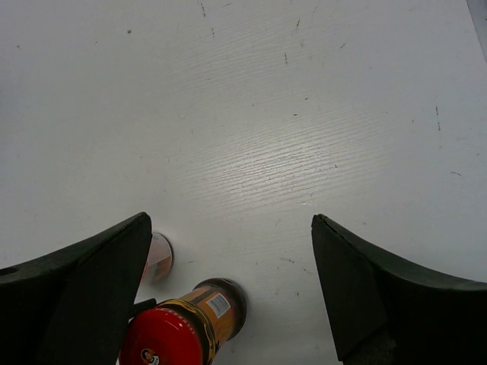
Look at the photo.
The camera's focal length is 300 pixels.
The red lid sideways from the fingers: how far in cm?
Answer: Left: 5.2 centimeters.
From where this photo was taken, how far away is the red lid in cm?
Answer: 20.9 centimeters.
